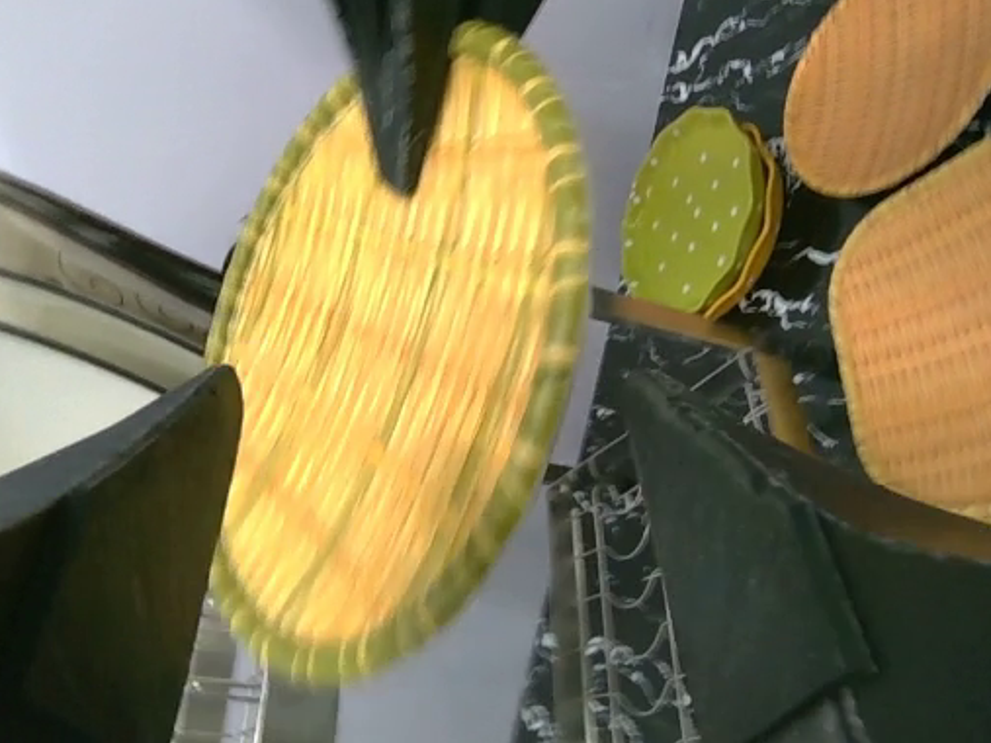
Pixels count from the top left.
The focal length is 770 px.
> How far ahead, along the approach direction, is the round woven plate at <401, 335> from the gripper fingers in cm? Tell me briefly.
4.7 centimetres more.
> Along the gripper's pointing direction, how far is the fingertip plane from the smaller wicker plate at <948, 282> in cm? Answer in a sentence.
That'd be 20.9 centimetres.
> How far to the left or right of where the gripper is pointing is the smaller wicker plate at <948, 282> in cm? Tell me briefly.
Roughly 29.2 centimetres right for the smaller wicker plate at <948, 282>.
> What lateral offset separates the round woven plate at <401, 335> from the gripper's fingertips in cm? Tell me briefly.
Should be 1.2 centimetres left.
> how much to nudge the hand left or right for the dish rack at <227, 691>
I need it in cm. Tell me briefly.
14.4 centimetres left, approximately.
